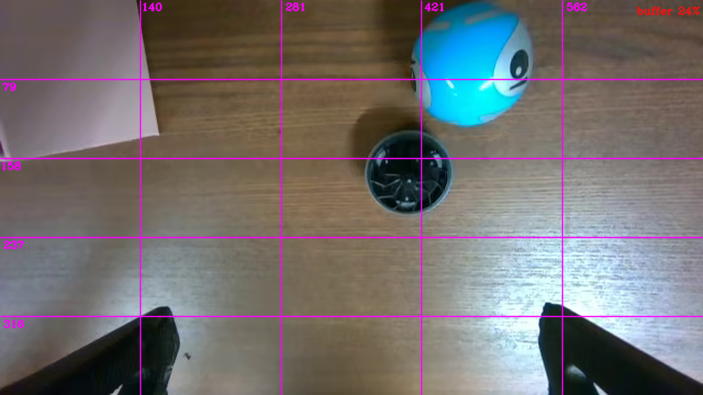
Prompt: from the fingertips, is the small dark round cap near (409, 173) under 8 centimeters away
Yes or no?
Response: no

